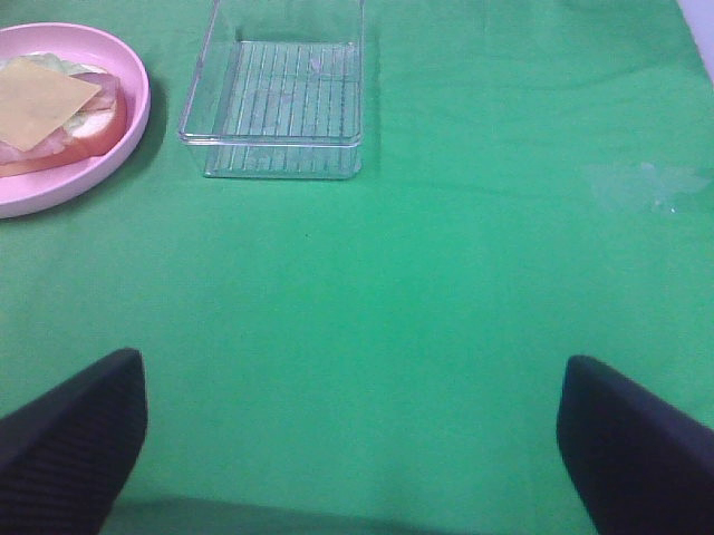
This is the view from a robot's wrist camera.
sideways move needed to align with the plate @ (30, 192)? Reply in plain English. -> About 234 mm left.
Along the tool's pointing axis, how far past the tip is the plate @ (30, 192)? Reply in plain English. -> 306 mm.
